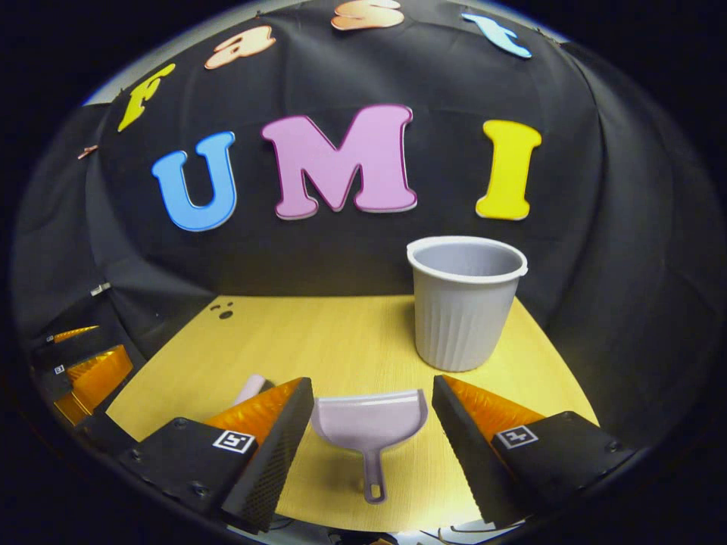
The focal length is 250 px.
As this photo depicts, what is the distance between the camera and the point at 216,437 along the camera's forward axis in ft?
0.201

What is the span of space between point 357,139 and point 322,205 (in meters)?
0.193

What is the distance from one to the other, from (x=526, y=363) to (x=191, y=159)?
0.970 m

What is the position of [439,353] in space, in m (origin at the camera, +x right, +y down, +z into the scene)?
(0.131, 0.159, 0.382)

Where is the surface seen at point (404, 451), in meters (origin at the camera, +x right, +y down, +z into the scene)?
(0.055, 0.285, 0.248)

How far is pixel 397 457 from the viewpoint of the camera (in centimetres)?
23.9

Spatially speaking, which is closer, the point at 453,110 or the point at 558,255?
the point at 453,110

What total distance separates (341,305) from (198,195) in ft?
1.815

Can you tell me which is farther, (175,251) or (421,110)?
(175,251)

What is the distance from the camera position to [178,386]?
1.202 feet

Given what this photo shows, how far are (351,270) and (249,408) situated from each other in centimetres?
55.9

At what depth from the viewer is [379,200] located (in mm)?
525

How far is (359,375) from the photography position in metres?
0.417

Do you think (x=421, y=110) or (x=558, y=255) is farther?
(x=558, y=255)

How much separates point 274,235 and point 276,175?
0.179 meters

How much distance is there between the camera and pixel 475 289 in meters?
0.295

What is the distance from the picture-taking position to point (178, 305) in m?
0.719

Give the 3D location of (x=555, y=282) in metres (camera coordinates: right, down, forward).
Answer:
(0.610, 0.032, 0.594)

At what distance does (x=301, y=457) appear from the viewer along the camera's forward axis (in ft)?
0.807

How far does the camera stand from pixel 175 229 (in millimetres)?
590

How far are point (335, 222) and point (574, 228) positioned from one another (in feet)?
2.221
